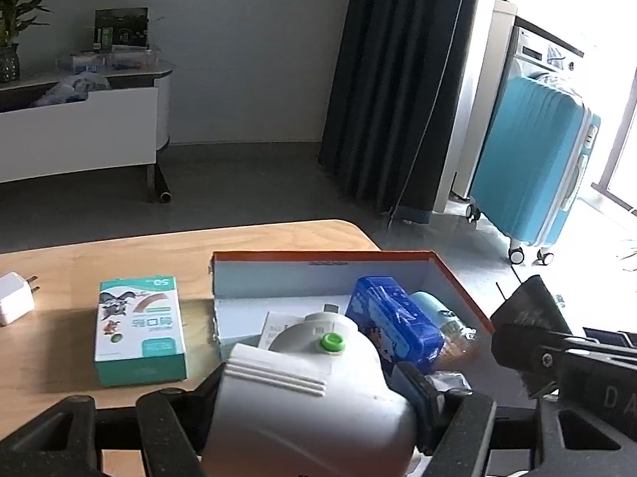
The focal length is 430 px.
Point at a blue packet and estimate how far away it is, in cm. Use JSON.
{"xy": [396, 322], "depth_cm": 30.8}
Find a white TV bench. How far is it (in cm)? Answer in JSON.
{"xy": [58, 143], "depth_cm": 93.9}
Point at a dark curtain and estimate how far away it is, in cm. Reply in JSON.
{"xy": [404, 47], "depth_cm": 117.6}
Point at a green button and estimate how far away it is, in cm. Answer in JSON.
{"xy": [332, 343], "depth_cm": 11.8}
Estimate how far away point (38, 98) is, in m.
0.907
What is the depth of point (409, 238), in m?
1.369
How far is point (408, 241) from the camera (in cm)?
135.7
